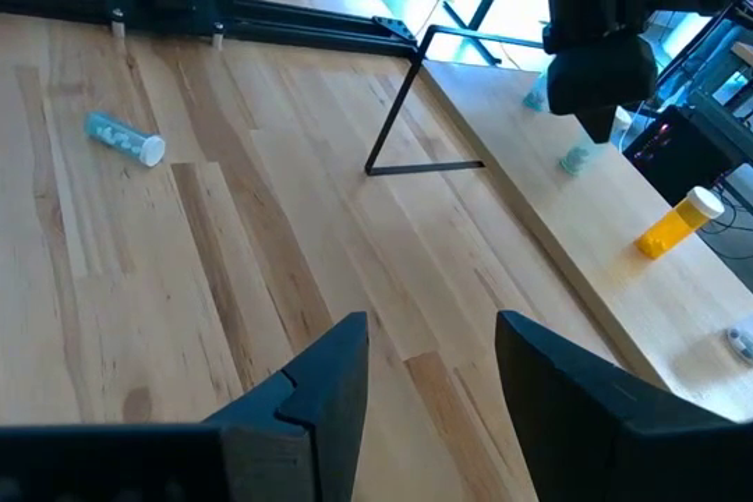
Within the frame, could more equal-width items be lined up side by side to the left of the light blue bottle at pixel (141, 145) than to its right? no
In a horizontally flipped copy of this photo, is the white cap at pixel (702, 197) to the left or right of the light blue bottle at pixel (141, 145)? left
